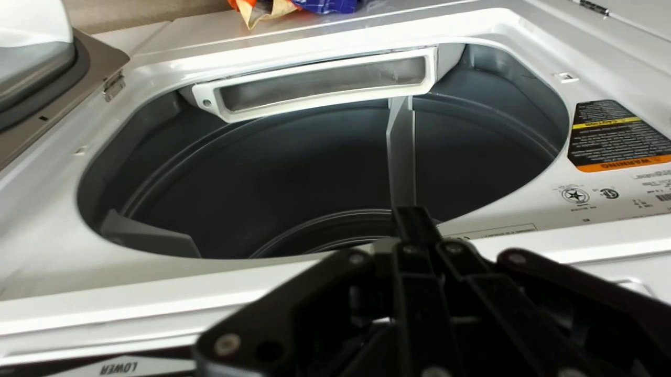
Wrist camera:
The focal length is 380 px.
Does the drum at (314,167) sit beyond the 10in mark from the camera? True or false?
true
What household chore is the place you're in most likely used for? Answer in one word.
Laundry
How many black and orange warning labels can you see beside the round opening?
Just one
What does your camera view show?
Your black gripper is in front of a white clothes dryer with its door open, showing a dark, empty drum with pale fins inside.
Which object has the greater depth, pixel (50,221) or pixel (233,176)?
pixel (233,176)
Would pixel (229,202) be farther from the viewpoint than pixel (445,55)? True or false?
true
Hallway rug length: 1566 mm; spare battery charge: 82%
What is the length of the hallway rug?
1566 mm
